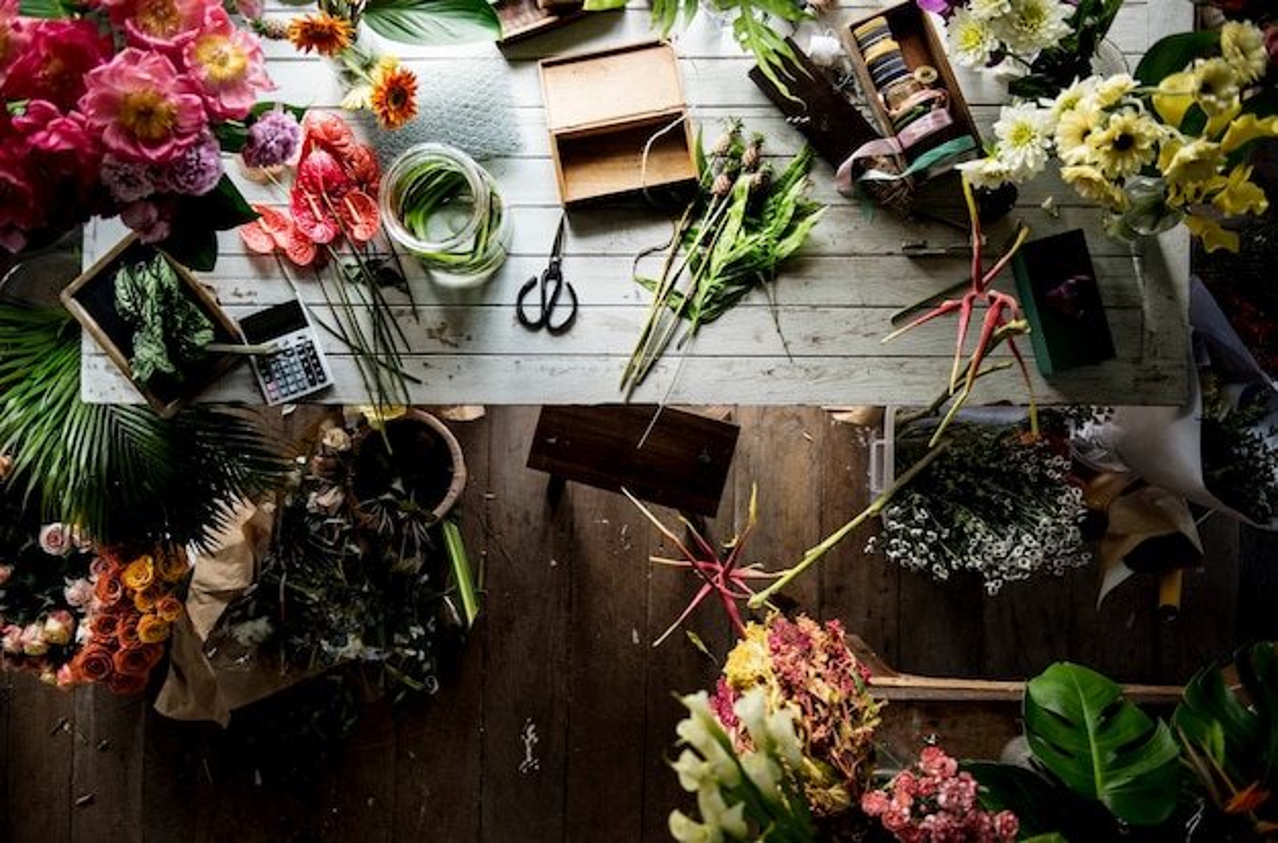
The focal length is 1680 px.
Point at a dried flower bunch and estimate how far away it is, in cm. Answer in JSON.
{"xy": [352, 572], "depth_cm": 317.9}
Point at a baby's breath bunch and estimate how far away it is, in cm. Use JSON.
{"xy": [987, 509], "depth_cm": 300.0}
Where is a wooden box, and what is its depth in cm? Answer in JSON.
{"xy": [119, 331], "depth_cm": 266.1}
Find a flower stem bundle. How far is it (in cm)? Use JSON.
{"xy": [723, 243], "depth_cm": 268.1}
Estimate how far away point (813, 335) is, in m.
2.724
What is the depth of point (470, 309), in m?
2.732
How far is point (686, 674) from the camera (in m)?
3.456
